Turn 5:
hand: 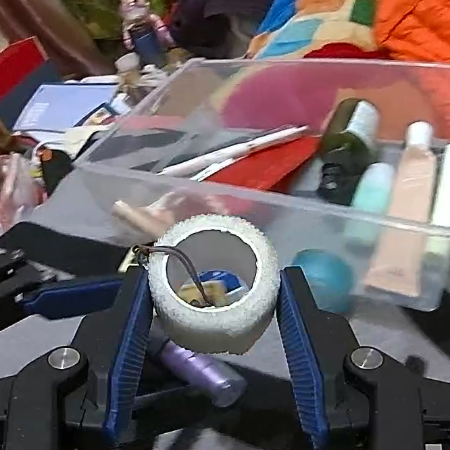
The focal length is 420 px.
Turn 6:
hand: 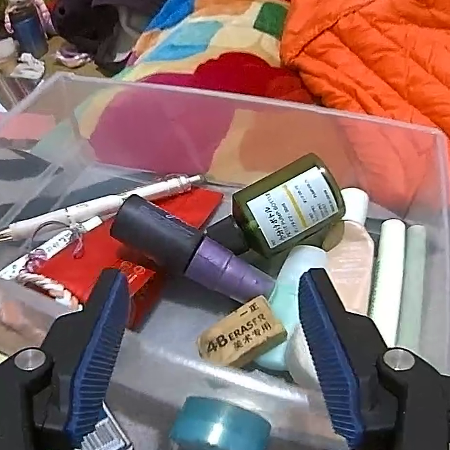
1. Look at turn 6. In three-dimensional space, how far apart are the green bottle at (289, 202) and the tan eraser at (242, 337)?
Roughly 73 millimetres in a straight line.
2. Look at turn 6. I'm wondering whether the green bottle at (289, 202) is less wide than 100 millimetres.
Yes
